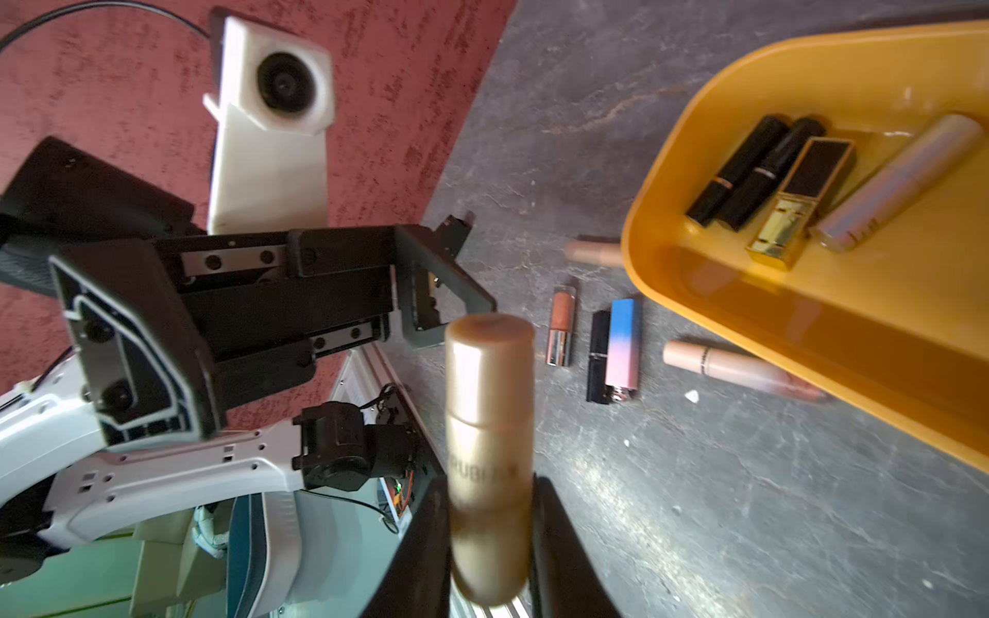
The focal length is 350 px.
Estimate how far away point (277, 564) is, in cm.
62.2
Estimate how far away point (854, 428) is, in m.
0.199
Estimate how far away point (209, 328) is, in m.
0.143
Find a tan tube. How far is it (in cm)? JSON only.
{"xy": [489, 340], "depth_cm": 7.0}
